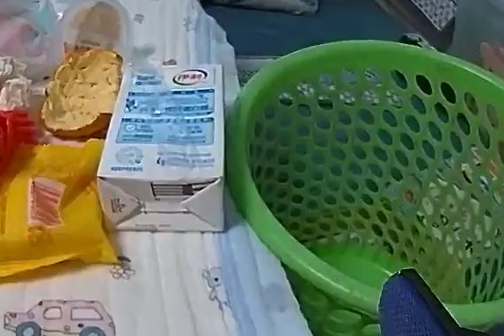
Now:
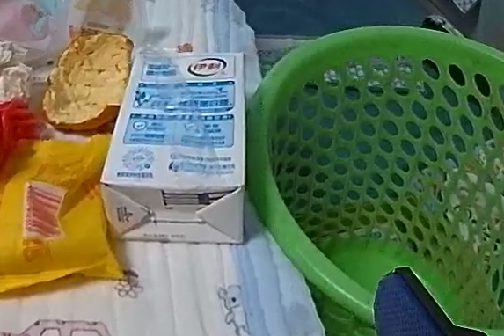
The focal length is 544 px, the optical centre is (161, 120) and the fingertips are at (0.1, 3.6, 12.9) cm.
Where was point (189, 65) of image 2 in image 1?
[173, 76]
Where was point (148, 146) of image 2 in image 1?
[138, 145]
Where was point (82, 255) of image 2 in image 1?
[80, 241]
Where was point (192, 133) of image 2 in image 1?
[176, 134]
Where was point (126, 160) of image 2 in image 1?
[118, 157]
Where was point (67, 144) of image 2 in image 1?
[63, 148]
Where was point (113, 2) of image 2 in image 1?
[104, 21]
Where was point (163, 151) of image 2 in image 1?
[151, 149]
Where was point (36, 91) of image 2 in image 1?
[35, 102]
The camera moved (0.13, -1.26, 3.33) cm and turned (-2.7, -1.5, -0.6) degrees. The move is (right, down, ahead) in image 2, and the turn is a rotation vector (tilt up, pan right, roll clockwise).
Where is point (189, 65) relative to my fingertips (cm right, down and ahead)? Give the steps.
Same point in image 1: (173, 76)
Lens distortion: small
With the camera's turn undone = (173, 76) rotated by (2.7, 1.5, 0.6) degrees = (188, 50)
Shift in y = 50 - 65 = -15 px
Pixels from centre = 50 - 120 = -70 px
Depth = (focal length * move down - pixels from centre * move ahead) / shift = (544 * (-1.26) - (-70) * 3.33) / (-15) = (-685.44 - (-233.1)) / (-15) = -452.34 / (-15) = 30.2 cm
Right of the camera = (x - centre x) * depth / focal length = (189 - 161) * 30.2 / 544 = 1.6 cm
Down from the camera = (y - centre y) * depth / focal length = (65 - 120) * 30.2 / 544 = -3.1 cm
Offset = (right, down, depth) - fingertips = (1.6, -3.1, 30.2) - (0.1, 3.6, 12.9) = (1.5, -6.7, 17.3) cm
Is that point where the fingertips would close? no
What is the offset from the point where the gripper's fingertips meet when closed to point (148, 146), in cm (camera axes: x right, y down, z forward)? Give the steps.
Same point in image 1: (138, 145)
Lens distortion: small
With the camera's turn undone = (138, 145) rotated by (2.7, 1.5, 0.6) degrees = (152, 119)
Shift in y = 119 - 146 = -27 px
Pixels from centre = 119 - 120 = -1 px
Depth = (focal length * move down - pixels from centre * move ahead) / shift = (544 * (-1.26) - (-1) * 3.33) / (-27) = (-685.44 - (-3.33)) / (-27) = -682.11 / (-27) = 25.3 cm
Right of the camera = (x - centre x) * depth / focal length = (148 - 161) * 25.3 / 544 = -0.6 cm
Down from the camera = (y - centre y) * depth / focal length = (146 - 120) * 25.3 / 544 = 1.2 cm
Offset = (right, down, depth) - fingertips = (-0.6, 1.2, 25.3) - (0.1, 3.6, 12.9) = (-0.7, -2.4, 12.4) cm
Is that point where the fingertips would close? no
